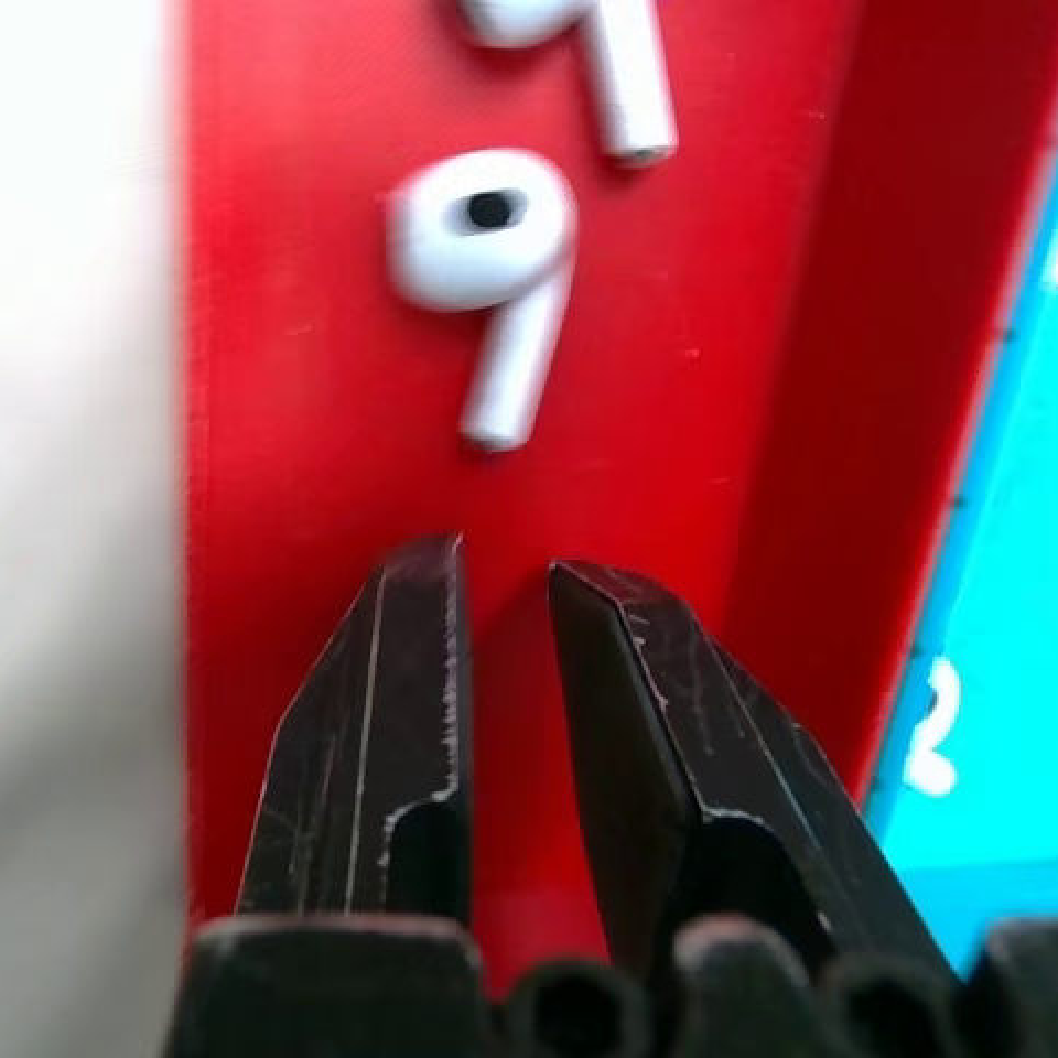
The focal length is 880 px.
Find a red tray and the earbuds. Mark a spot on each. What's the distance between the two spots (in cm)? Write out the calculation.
Red tray: at (303, 444), depth ≈ 9.8 cm
Earbuds: at (492, 254), depth ≈ 9.0 cm
Difference across the image ≈ 2.8 cm
Depth difference = 9.8 - 9.0 = 0.8 cm
Distance = √(difference across the image² + depth difference²) = √(2.8² + 0.8²) = 2.9 cm
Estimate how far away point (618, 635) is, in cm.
7.7
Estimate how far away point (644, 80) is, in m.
0.09
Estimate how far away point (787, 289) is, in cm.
10.3
